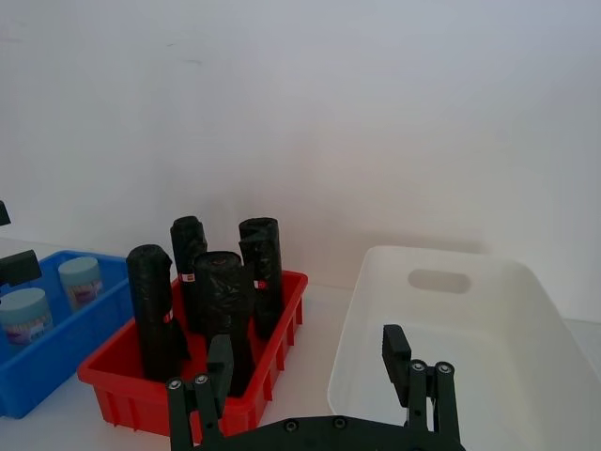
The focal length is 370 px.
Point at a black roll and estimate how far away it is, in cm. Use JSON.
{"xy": [163, 347], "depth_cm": 39.4}
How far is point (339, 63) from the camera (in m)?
0.491
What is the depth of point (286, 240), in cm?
61.4
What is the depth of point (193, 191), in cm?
63.0
